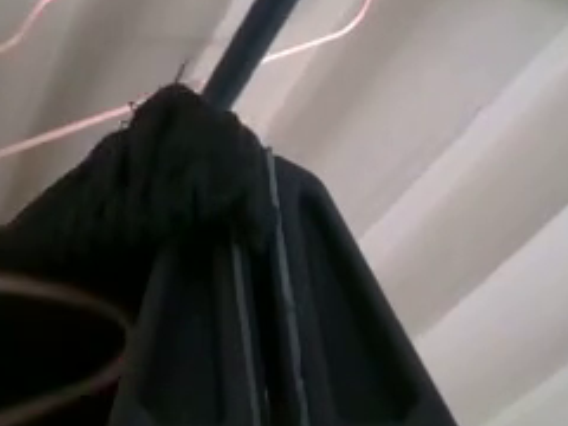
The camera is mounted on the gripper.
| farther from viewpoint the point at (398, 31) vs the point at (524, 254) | The point at (524, 254) |
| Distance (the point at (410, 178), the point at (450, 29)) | 14.9 centimetres |
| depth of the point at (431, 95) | 68.3 centimetres |
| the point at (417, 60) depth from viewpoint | 66.5 centimetres |
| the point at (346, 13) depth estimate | 64.7 centimetres |
